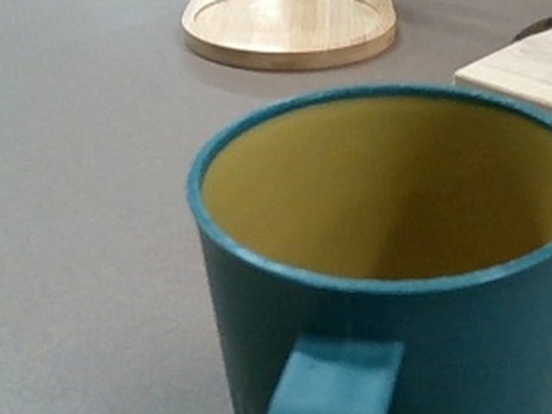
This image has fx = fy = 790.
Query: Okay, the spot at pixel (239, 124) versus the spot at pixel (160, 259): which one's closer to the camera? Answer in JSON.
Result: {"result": "spot at pixel (239, 124)"}
